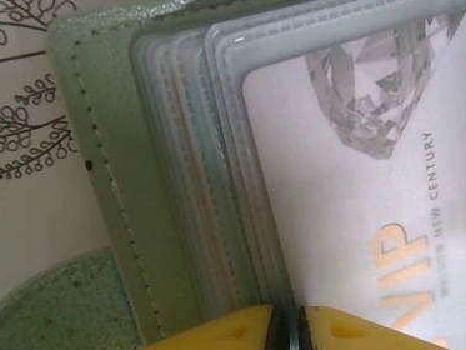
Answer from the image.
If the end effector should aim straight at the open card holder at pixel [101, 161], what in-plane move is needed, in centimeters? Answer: 3.1cm left and 3.6cm up in the tool frame.
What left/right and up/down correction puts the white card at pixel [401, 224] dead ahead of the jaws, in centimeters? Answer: 2.1cm right and 1.8cm up to line up with the white card at pixel [401, 224].
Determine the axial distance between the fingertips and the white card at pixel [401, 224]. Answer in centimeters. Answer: 0.9cm.
